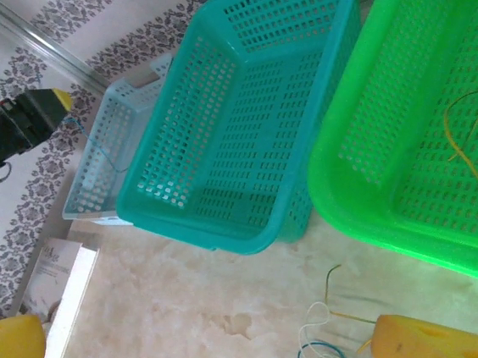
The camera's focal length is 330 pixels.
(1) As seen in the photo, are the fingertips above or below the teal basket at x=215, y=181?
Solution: In the photo, the fingertips are below the teal basket at x=215, y=181.
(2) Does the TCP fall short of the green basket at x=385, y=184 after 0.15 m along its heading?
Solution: yep
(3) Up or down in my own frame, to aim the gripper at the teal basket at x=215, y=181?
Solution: Move down.
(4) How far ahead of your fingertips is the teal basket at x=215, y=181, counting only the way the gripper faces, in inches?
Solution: About 15.3 in.
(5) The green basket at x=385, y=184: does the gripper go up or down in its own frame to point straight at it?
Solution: Move the gripper down.
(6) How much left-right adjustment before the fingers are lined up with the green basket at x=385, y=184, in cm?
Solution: 17.1 cm to the right.
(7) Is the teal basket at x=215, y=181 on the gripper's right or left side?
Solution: It's right for the teal basket at x=215, y=181.
